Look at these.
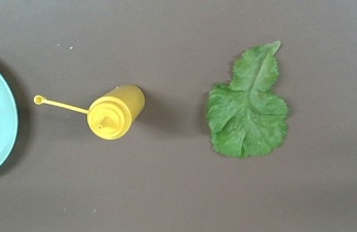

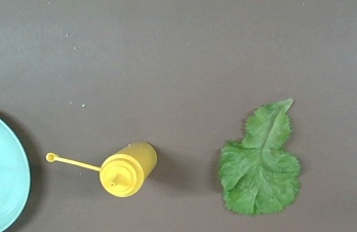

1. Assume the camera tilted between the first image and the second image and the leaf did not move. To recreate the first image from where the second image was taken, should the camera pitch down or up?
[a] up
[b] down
[b] down
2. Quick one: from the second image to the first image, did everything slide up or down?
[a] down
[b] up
[b] up
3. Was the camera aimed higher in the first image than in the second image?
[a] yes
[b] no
[b] no
